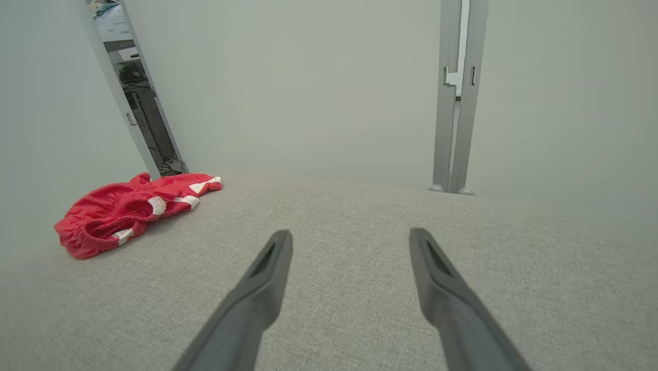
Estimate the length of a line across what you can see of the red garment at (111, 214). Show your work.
Physical size ≈ 25.0 cm
Edge pixels: (59, 241), (196, 173)
Size in pixels = √((196 − 59)² + (241 − 173)²) = 153 px
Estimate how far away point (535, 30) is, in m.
0.503
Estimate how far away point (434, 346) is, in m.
0.212
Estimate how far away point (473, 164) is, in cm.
66.3
